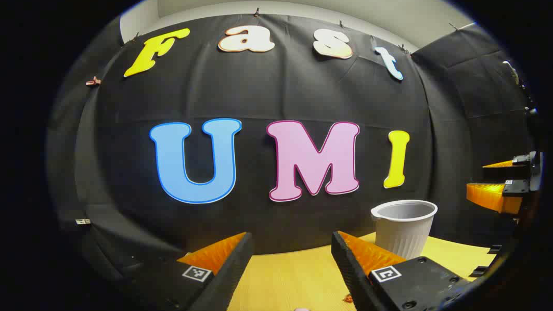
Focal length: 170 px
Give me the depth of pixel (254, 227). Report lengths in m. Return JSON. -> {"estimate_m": 0.542}
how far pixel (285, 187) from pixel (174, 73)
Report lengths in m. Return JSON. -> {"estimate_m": 0.664}
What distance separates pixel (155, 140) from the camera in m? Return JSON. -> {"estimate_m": 0.465}
